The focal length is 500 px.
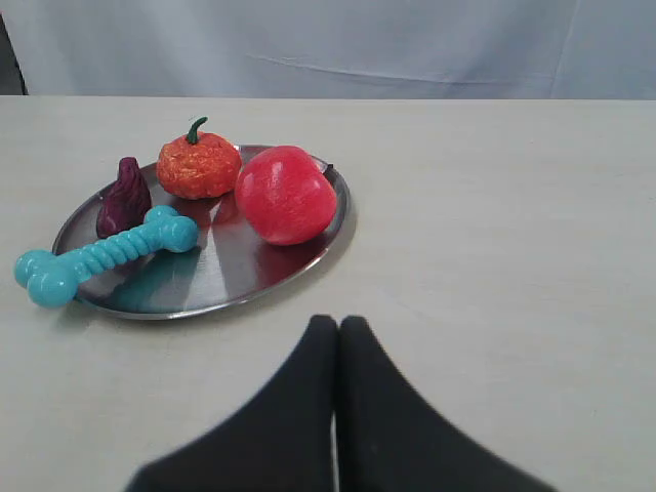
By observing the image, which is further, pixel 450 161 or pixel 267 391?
pixel 450 161

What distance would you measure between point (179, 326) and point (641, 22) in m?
0.886

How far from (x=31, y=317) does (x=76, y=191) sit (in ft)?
0.631

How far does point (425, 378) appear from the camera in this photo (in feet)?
1.012

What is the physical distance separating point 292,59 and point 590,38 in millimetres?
555

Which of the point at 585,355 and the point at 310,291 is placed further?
the point at 310,291

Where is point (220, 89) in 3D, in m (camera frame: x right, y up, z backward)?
(-0.234, 0.299, -1.117)

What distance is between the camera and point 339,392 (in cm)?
10.1

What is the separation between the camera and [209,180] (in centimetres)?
48.3

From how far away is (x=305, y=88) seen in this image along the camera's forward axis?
1.086 m

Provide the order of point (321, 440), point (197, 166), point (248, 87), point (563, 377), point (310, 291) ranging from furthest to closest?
point (248, 87) > point (197, 166) > point (310, 291) > point (563, 377) > point (321, 440)

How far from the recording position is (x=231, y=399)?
31.0 centimetres

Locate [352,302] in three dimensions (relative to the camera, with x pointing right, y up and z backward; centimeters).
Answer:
(1.8, -5.6, -36.7)

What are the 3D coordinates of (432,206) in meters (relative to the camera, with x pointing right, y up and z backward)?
(0.095, 0.017, -0.457)

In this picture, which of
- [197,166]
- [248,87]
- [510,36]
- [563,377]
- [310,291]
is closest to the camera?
[563,377]

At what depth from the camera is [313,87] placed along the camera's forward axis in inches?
42.58

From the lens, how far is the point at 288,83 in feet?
3.564

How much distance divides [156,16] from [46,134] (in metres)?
0.473

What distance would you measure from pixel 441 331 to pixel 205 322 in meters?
0.166

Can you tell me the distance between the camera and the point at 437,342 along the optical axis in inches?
13.00

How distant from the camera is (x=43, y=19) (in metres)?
1.088

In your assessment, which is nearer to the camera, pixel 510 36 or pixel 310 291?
pixel 310 291

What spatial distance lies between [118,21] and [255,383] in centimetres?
98.2
